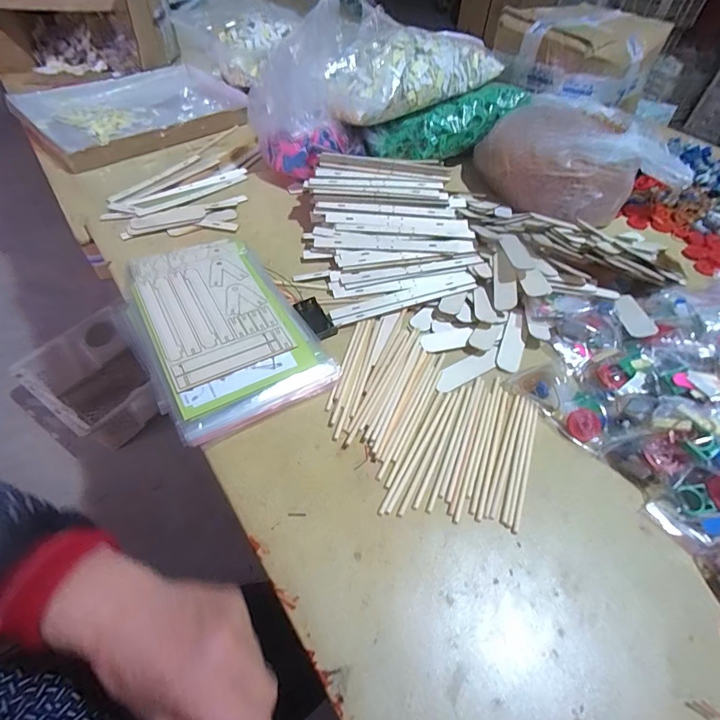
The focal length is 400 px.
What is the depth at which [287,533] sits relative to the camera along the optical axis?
341mm

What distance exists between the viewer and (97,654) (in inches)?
9.44

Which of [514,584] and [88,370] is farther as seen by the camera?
[88,370]

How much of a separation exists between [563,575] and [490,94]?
749 millimetres

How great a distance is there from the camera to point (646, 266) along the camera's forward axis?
1.733 feet

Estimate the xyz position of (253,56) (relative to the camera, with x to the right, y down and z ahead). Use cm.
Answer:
(-21.0, -59.6, 78.6)

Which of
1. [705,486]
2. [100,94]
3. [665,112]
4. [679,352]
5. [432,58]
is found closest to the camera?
[705,486]

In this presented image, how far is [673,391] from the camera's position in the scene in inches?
16.38

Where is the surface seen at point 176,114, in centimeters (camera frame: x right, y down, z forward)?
(-39.8, -53.3, 86.7)

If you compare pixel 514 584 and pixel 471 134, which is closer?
pixel 514 584

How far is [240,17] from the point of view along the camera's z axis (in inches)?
31.89

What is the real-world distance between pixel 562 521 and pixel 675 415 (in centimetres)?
15.3

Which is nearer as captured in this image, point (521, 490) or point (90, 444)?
point (521, 490)

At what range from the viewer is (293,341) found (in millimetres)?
443

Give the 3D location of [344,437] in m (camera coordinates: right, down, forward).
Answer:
(-0.016, 0.078, 0.398)

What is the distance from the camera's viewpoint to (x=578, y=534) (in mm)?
352

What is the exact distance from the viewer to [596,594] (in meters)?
0.32

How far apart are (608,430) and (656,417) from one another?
4.3 cm

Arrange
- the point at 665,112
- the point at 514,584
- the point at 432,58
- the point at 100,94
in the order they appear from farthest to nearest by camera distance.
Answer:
the point at 665,112, the point at 100,94, the point at 432,58, the point at 514,584

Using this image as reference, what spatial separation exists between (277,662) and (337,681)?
0.23 meters

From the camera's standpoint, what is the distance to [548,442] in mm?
409

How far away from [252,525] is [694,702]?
349 millimetres

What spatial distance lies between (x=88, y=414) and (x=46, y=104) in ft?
2.56
